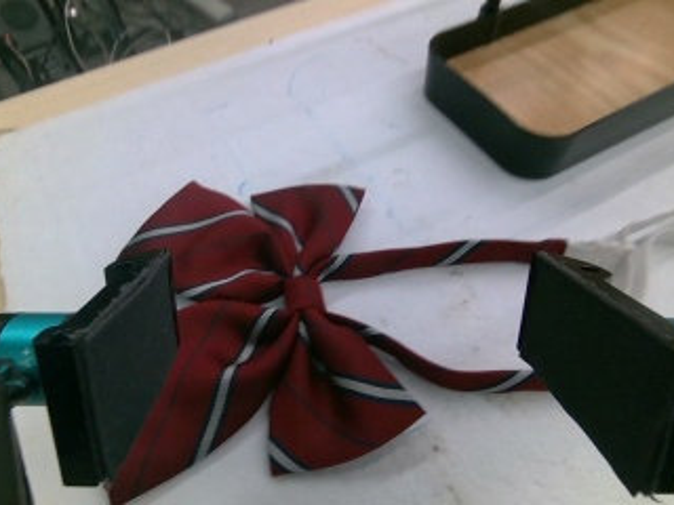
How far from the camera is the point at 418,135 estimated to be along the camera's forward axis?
26.1 cm

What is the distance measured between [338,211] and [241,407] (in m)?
0.099

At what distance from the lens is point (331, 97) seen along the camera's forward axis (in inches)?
11.01

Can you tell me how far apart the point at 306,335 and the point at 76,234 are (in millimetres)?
137

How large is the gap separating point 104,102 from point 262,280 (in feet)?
0.601

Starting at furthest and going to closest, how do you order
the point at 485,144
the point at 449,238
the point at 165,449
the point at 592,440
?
the point at 485,144 → the point at 449,238 → the point at 165,449 → the point at 592,440

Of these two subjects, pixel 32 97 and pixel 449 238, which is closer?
pixel 449 238

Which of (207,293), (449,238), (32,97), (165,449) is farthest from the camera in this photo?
(32,97)

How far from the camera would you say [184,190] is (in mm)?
235

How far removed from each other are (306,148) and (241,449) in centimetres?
16.0

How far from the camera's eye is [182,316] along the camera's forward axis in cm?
19.1

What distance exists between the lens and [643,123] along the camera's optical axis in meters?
0.249

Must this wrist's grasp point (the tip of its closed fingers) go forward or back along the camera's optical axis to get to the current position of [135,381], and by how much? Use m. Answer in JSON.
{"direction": "back", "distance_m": 0.037}

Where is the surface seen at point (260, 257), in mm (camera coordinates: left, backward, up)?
(36, -210, -2)

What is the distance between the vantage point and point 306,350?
182 millimetres

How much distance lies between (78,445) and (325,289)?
14.9cm

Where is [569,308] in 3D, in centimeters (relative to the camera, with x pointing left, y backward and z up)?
(-4.3, -8.9, -1.0)

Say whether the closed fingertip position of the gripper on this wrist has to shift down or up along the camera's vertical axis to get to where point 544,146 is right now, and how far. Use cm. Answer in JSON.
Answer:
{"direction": "up", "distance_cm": 5.7}

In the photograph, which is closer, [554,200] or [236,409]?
[236,409]

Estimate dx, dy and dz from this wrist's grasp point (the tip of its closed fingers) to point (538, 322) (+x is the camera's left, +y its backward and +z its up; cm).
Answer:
(-4.1, 1.5, -0.7)

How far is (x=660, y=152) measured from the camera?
252 millimetres

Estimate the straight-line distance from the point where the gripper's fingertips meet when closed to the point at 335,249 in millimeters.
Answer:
96

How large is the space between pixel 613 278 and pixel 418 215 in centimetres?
9.0

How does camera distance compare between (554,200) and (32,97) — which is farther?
(32,97)

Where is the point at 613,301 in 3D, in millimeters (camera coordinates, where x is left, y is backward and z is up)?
(-45, -78, -8)

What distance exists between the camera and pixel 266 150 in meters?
0.257

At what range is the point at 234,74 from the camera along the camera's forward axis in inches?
11.62
